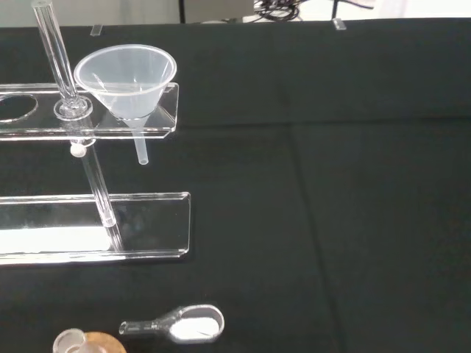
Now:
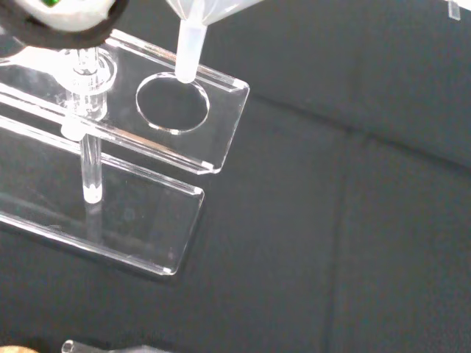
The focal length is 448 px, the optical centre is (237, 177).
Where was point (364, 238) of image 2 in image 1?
[324, 187]
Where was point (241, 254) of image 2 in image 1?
[233, 226]
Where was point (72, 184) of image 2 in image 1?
[92, 221]
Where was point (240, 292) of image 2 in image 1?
[241, 250]
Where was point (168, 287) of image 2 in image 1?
[185, 263]
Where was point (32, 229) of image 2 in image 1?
[70, 259]
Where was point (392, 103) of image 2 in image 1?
[314, 94]
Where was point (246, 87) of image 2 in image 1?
[177, 85]
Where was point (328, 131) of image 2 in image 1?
[271, 127]
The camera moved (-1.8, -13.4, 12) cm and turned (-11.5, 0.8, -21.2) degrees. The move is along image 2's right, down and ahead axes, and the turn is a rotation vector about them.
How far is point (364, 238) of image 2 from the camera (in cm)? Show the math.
Match in image 1: (324, 187)
Lens distortion: small
Without the rotation = (324, 187) rotated by (11.5, -0.8, 21.2) degrees = (325, 129)
Shift in y = 129 - 238 = -109 px
Pixels from centre = 129 - 177 = -48 px
Depth = (focal length · move down - pixels from centre · move ahead) / shift = (448 · (-13.4) - (-48) · 12) / (-109) = (-6003.2 - (-576)) / (-109) = -5427.2 / (-109) = 49.8 cm
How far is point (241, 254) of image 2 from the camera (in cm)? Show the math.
Match in image 1: (233, 226)
Lens distortion: small
Without the rotation = (233, 226) rotated by (11.5, -0.8, 21.2) degrees = (226, 132)
Shift in y = 132 - 254 = -122 px
Pixels from centre = 132 - 177 = -45 px
Depth = (focal length · move down - pixels from centre · move ahead) / shift = (448 · (-13.4) - (-45) · 12) / (-122) = (-6003.2 - (-540)) / (-122) = -5463.2 / (-122) = 44.8 cm
